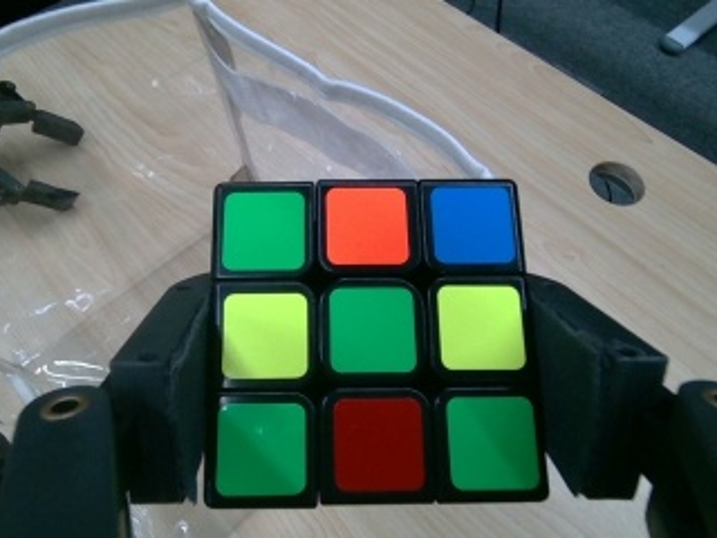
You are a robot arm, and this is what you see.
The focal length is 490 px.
Find the distance between the cube near [373, 339] and the camera.
Options: 0.19 meters | 0.09 meters | 0.13 meters
Answer: 0.09 meters
Find the distance between the point at [624, 70] and the camera.
Options: 1.53 meters | 0.94 meters | 2.50 meters | 0.57 meters
Answer: 1.53 meters
Find the distance between the point at [547, 447] and the camera.
Options: 0.16 meters | 0.29 meters | 0.05 meters | 0.08 meters
Answer: 0.08 meters
